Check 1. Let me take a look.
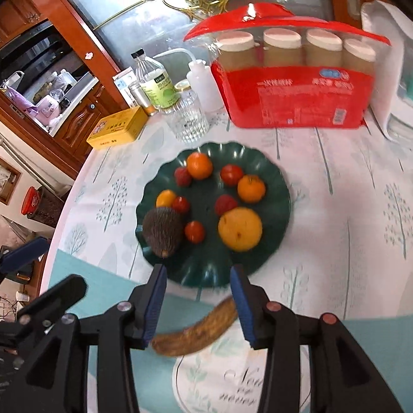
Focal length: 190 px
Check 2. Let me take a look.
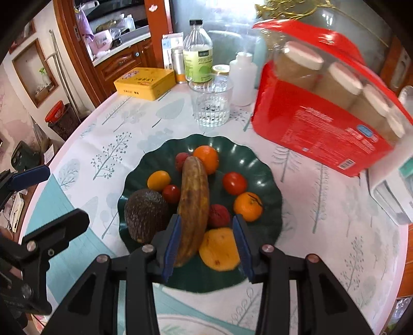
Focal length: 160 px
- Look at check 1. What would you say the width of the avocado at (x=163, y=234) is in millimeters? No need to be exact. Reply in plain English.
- Something like 59 mm.
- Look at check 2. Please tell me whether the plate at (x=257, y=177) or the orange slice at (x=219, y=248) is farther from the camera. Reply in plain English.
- The plate is farther.
